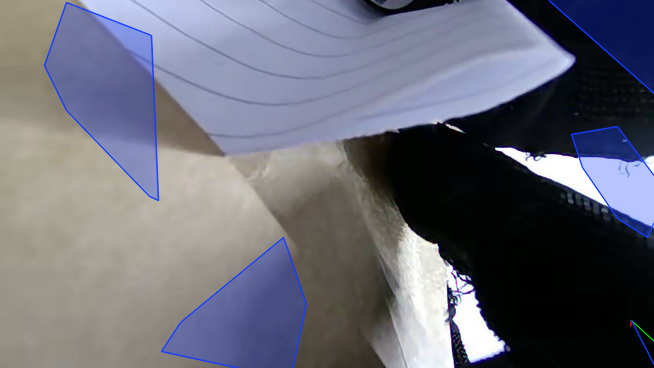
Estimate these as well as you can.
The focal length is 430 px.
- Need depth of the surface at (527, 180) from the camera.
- 7.8 cm
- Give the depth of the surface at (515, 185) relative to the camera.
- 7.8 cm
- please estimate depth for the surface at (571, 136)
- 8.9 cm
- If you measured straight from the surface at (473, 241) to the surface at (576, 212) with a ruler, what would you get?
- 1.8 cm
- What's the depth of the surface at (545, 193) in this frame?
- 7.3 cm
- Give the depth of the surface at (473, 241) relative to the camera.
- 7.9 cm
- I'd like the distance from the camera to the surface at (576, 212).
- 6.9 cm
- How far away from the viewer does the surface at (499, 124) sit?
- 8.9 cm
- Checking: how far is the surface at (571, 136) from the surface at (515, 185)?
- 2.2 cm
